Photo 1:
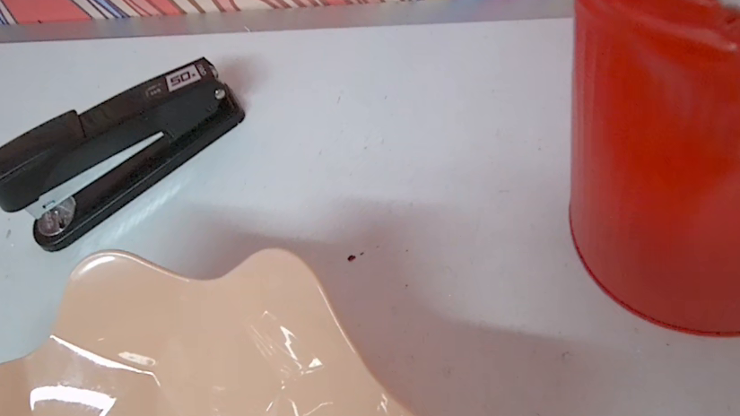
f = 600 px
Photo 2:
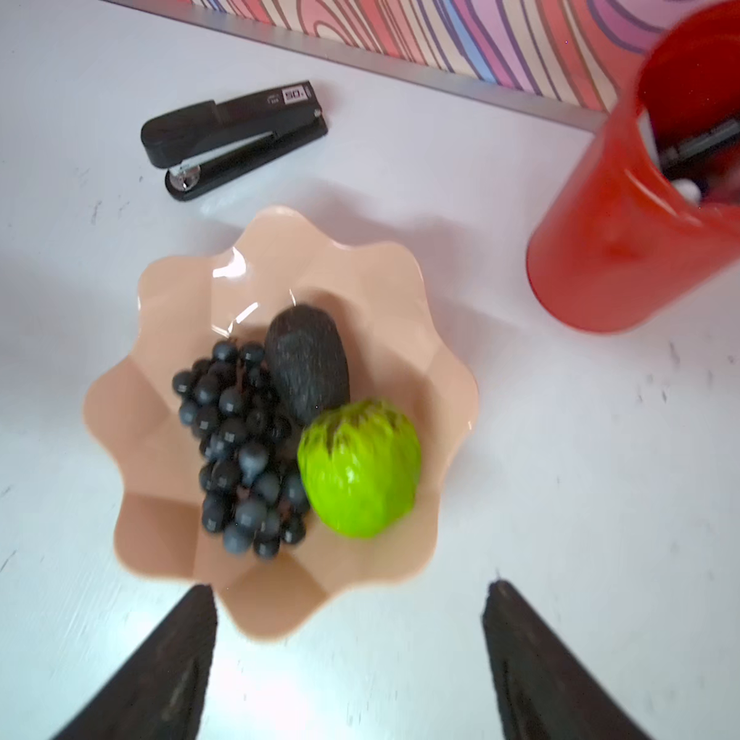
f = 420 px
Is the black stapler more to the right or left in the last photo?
left

